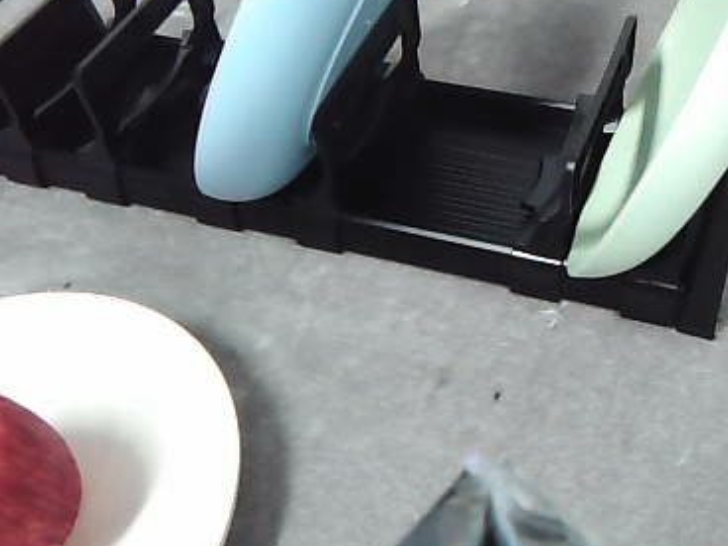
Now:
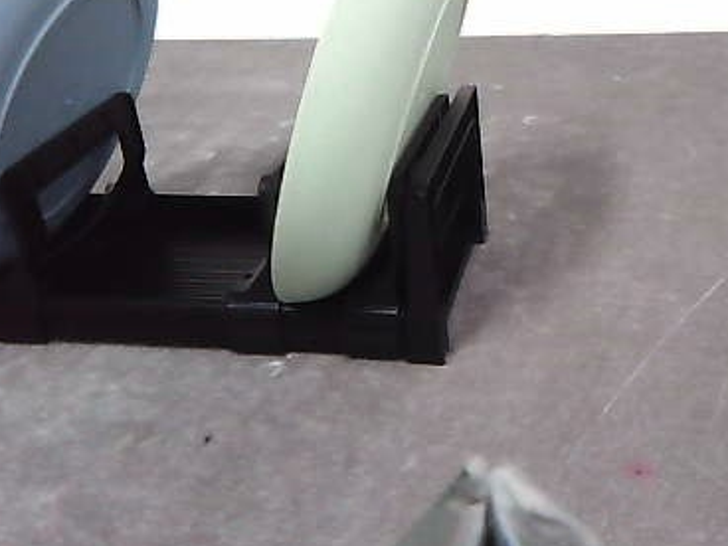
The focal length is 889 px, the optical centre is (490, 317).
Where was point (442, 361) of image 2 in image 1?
[711, 335]
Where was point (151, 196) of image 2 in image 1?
[422, 82]
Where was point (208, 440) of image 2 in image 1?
[498, 397]
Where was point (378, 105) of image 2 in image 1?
[724, 167]
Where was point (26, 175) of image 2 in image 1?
[332, 105]
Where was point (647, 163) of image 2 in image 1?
out of view
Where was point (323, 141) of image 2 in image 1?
[663, 202]
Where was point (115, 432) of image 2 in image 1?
[415, 373]
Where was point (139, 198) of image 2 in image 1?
[412, 85]
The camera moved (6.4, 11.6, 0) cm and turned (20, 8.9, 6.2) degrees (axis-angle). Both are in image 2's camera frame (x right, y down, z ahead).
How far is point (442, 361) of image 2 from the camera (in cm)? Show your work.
Match in image 1: (711, 335)
Lens distortion: small
Without the rotation = (711, 335) rotated by (-20, -8.9, -6.2) degrees = (595, 638)
Shift in y = 638 - 361 = 277 px
Pixels from centre = 638 - 317 = 321 px
Depth = (focal length × move down - pixels from centre × move ahead) / shift = (889 × 11.6 - 321 × 0) / 277 = (10312.4 - 0) / 277 = 10312.4 / 277 = 37.2 cm
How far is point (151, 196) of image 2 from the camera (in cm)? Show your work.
Match in image 1: (422, 82)
Lens distortion: small
Without the rotation = (422, 82) rotated by (-20, -8.9, -6.2) degrees = (275, 412)
Shift in y = 412 - 196 = 216 px
Pixels from centre = 412 - 317 = 95 px
Depth = (focal length × move down - pixels from centre × move ahead) / shift = (889 × 11.6 - 95 × 0) / 216 = (10312.4 - 0) / 216 = 10312.4 / 216 = 47.7 cm
